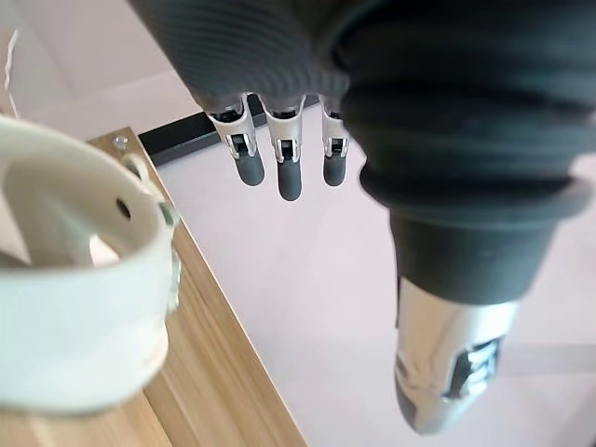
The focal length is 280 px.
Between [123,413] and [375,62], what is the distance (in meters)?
0.199

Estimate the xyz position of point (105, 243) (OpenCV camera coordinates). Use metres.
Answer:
(-0.104, 0.006, 0.146)

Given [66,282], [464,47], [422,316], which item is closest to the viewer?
[464,47]

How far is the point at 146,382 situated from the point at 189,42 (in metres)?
0.176

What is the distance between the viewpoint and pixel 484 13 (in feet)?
0.120

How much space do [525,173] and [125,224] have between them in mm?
153

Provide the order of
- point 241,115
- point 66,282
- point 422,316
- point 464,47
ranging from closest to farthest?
point 464,47 < point 422,316 < point 66,282 < point 241,115

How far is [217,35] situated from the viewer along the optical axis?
0.065 m

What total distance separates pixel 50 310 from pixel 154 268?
1.49 inches

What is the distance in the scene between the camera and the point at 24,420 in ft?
0.405

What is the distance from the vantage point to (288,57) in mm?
67

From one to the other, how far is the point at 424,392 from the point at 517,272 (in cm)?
4.1

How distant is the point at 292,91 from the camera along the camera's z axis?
0.082m

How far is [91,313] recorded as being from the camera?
11.4 cm

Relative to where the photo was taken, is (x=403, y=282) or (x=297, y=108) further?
(x=297, y=108)

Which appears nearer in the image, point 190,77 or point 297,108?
point 190,77

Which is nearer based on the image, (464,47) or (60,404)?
(464,47)

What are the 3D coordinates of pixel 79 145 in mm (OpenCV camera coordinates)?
(-107, -40, 132)

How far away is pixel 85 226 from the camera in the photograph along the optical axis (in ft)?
0.459

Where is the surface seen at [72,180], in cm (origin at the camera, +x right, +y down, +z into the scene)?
(-10.6, -2.3, 12.7)

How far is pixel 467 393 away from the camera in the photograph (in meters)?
0.071

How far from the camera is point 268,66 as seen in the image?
0.072 m
